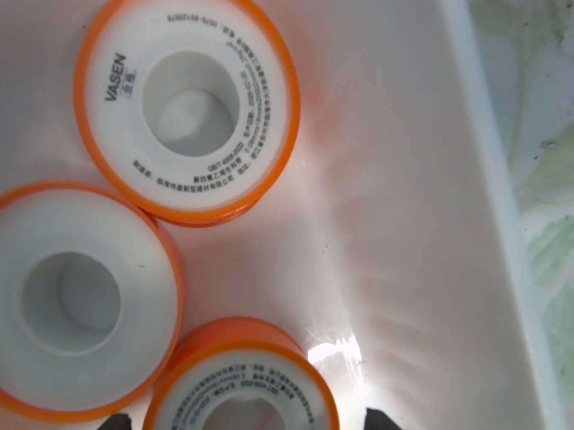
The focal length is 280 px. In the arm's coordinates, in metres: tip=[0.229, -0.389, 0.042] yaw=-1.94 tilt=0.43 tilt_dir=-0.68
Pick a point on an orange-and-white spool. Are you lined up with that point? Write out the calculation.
Orange-and-white spool: at (174, 40)
Spot straight below the gripper: (236, 378)
Offset right in the picture ≈ -0.021 m
Offset up in the picture ≈ 0.113 m
Picture right, in the arm's axes = (cos(yaw), sin(yaw)) = (cos(-1.94), sin(-1.94)) = (-0.361, -0.933)
Picture up, in the arm's axes = (-sin(yaw), cos(yaw)) = (0.933, -0.361)
Move = offset right × picture right + offset up × picture up = -0.021 × (-0.361, -0.933) + 0.113 × (0.933, -0.361) = (0.113, -0.021) m
Goal = tip + move = (0.229, -0.389) + (0.113, -0.021) = (0.342, -0.410) m
Distance to move = √(0.113² + (-0.021)²) = 0.115 m
Lined up (within 0.02 m)? 0.115 ≥ 0.02, so no
